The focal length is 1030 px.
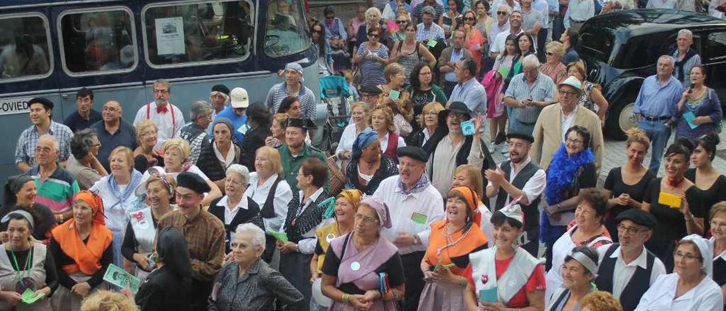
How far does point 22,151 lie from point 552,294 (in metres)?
6.11

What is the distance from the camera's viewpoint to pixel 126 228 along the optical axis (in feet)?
25.9

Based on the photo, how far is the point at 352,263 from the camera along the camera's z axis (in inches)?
278

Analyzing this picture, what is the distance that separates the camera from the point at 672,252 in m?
8.30

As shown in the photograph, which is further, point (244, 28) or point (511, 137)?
point (244, 28)

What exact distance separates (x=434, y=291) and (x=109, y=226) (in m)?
2.88

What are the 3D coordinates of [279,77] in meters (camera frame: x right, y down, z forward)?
(-1.06, -0.99, 13.09)

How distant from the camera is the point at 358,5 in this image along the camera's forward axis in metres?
21.5

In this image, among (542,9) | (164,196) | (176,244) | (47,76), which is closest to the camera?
(176,244)

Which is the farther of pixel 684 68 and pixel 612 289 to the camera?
pixel 684 68

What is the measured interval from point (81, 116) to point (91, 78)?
952mm

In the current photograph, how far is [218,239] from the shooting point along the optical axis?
7520 millimetres

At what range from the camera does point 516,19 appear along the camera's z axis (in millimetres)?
15289

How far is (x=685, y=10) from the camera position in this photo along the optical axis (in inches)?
703

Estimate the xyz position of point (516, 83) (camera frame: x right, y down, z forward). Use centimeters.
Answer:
(187, -88, 1252)

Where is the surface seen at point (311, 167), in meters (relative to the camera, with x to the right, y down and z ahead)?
(-0.42, 0.09, 8.26)

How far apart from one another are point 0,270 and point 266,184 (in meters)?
2.29

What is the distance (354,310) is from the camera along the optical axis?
7074mm

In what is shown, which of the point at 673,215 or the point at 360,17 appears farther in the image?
the point at 360,17

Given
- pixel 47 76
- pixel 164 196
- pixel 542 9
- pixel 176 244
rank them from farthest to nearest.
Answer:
pixel 542 9 > pixel 47 76 > pixel 164 196 > pixel 176 244

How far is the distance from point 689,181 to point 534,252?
55.2 inches

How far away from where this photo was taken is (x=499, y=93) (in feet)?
46.3

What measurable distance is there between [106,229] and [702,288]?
4.37m
